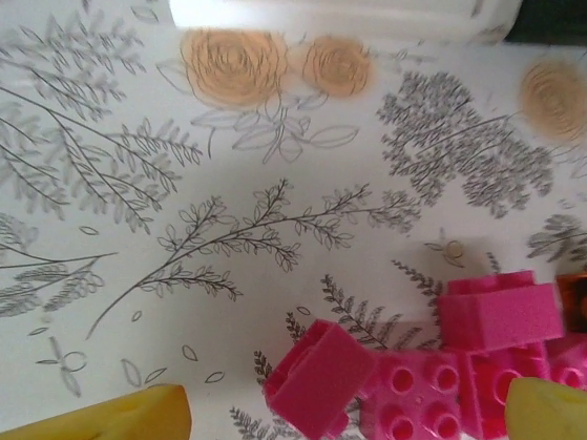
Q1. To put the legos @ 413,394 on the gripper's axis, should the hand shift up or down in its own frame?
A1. down

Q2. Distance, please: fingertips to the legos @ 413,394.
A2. 5.3cm

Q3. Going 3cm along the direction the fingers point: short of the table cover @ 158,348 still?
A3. yep

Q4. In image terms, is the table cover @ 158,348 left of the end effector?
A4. yep

